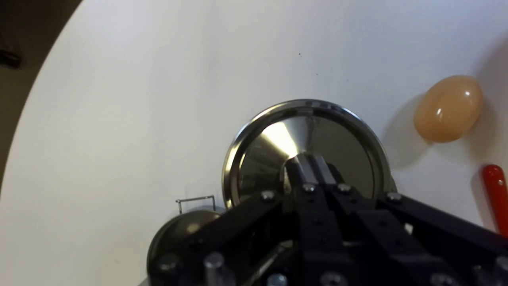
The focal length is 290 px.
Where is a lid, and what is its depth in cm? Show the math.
Location: (317, 135)
Edge pixels: (225, 156), (381, 145)
Apparent size = √((381 - 225)² + (156 - 145)²) = 156 px
Actual size ≈ 9.8 cm
Depth = focal length × actual size / apparent size = 290 × 9.8 / 156 = 18.2 cm
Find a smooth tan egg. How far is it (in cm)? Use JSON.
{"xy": [448, 109], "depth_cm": 23.4}
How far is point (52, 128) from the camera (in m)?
0.287
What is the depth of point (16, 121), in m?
1.115
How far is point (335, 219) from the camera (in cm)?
10.1
